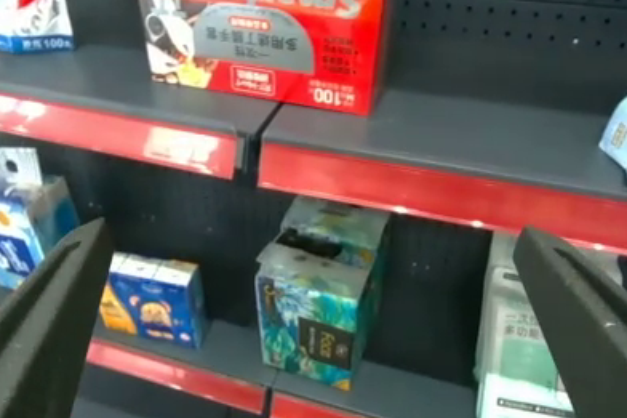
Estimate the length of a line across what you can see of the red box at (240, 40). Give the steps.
Actual size ≈ 23.0 cm
Endpoints: (147, 40), (384, 40)
Size in pixels = 384 - 147 = 237 px
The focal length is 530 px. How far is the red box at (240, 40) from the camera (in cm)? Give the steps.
Distance from the camera = focal length * actual size / size in pixels = 530 * 23.0 / 237 = 51.4 cm
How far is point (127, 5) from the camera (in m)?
0.711
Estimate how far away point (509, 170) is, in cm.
42.0
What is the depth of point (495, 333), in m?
0.679
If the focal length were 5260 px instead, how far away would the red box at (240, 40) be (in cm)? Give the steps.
Distance from the camera = focal length * actual size / size in pixels = 5260 * 23.0 / 237 = 510.5 cm
